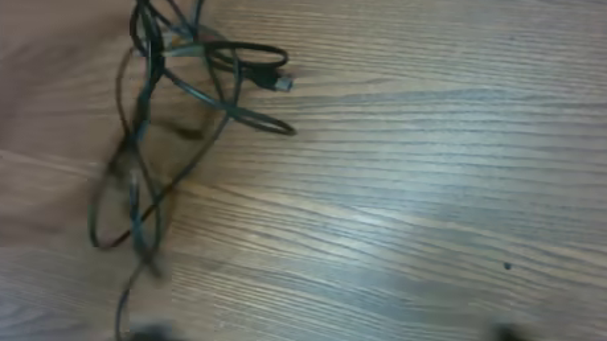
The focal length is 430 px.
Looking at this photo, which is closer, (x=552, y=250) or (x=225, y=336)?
(x=552, y=250)

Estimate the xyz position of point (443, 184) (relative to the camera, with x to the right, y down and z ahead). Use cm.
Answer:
(12.3, 1.2, 36.7)

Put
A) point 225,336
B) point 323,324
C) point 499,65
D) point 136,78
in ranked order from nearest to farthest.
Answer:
point 499,65 → point 323,324 → point 225,336 → point 136,78

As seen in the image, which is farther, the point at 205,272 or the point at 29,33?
the point at 29,33

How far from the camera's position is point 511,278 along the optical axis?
344mm

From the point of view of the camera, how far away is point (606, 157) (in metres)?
0.33

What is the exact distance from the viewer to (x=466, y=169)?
36.3cm

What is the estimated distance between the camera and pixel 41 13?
505mm

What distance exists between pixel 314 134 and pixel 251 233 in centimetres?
11.1

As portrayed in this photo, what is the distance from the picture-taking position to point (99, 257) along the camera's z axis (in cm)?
45.7

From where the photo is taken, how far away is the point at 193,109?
441mm

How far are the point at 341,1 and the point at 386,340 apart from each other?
31.4 centimetres

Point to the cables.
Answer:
(176, 77)

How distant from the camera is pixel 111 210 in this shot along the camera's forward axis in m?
0.46

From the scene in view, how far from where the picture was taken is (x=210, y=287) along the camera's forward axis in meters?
0.42

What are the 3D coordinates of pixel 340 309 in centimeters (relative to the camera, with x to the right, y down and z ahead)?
(3.4, 12.7, 38.2)

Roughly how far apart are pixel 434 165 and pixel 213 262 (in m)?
0.23

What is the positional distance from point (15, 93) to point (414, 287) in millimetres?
478
